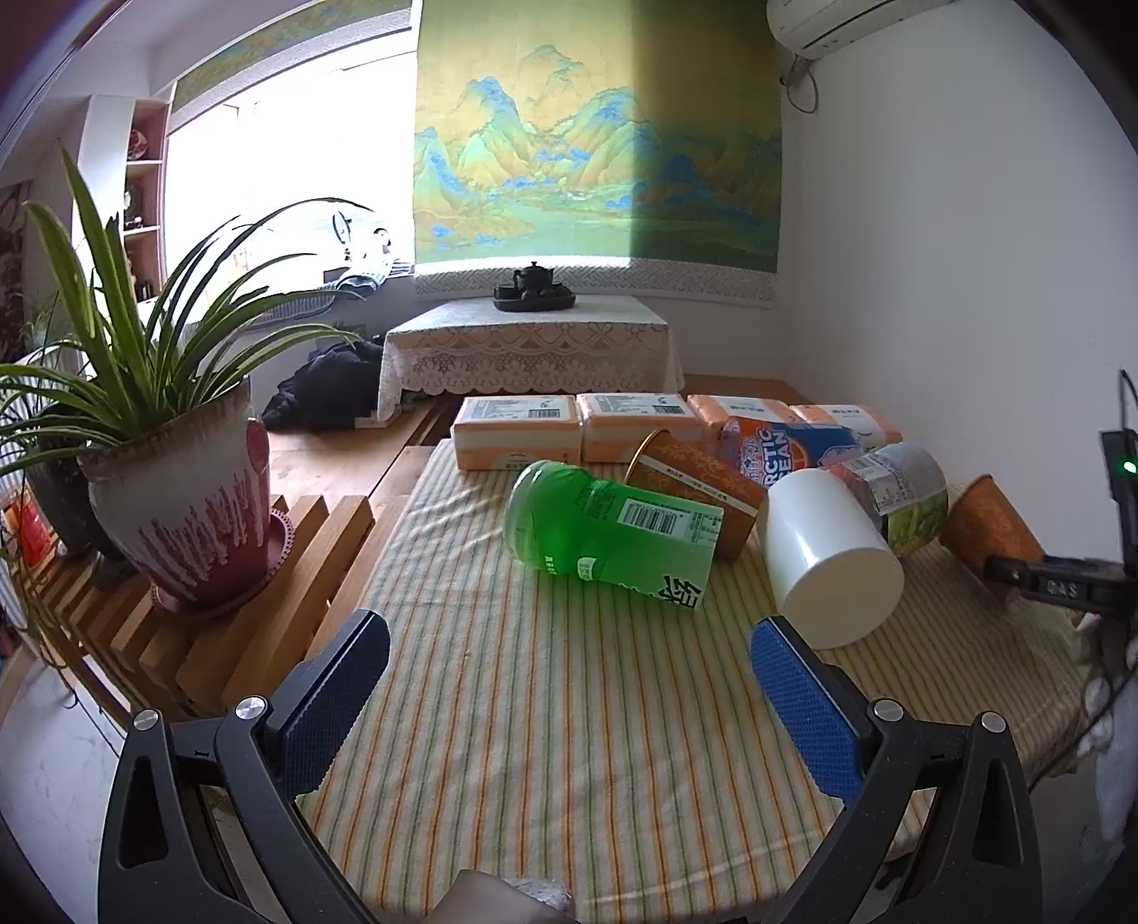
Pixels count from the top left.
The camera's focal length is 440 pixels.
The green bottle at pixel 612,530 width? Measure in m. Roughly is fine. 0.06 m
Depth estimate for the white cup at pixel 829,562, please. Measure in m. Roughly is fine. 0.18 m
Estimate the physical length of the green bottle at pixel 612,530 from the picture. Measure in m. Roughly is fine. 0.12 m
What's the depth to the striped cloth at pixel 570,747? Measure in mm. 169 mm
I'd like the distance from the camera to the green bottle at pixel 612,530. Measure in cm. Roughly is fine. 23 cm
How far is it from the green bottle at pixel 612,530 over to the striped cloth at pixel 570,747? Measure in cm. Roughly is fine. 11 cm
